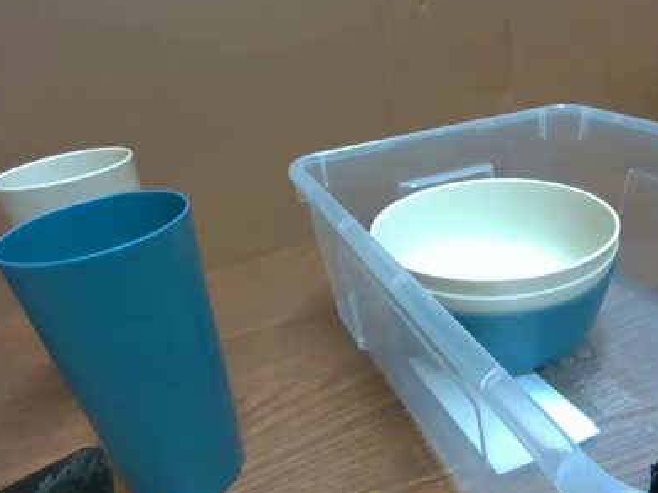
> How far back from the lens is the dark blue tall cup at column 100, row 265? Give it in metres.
The camera is 0.230 m from the dark blue tall cup at column 100, row 265.
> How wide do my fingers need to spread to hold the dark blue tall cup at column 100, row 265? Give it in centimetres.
Probably around 7.6 cm.
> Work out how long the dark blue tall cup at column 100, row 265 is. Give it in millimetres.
Roughly 178 mm at its longest.
